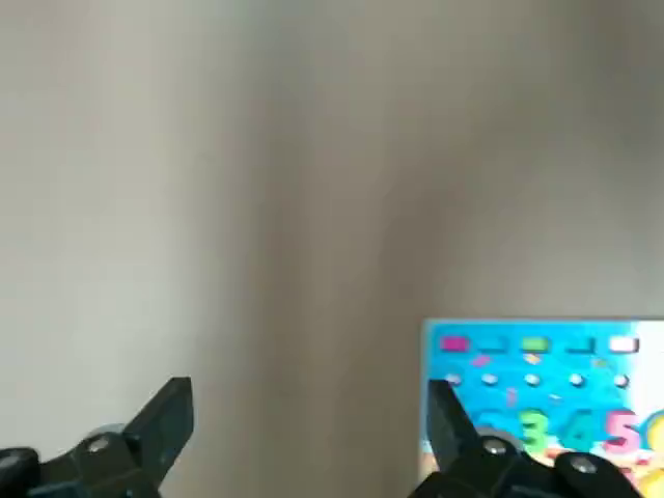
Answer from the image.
Estimate depth: the surface at x=494, y=60. (in millimeters)

328

Work out how far the surface at x=214, y=330 is from the camera's viewpoint. (in millimeters)

364

i need the depth for the surface at x=359, y=287
(in millimeters)

354

Estimate the distance between the camera and the surface at x=77, y=45. (in millimeters)

343

In this picture, how far from the camera is the surface at x=40, y=347 (millimeters)?

373

dist the surface at x=77, y=45 to the surface at x=471, y=356 (millimeters)?

434

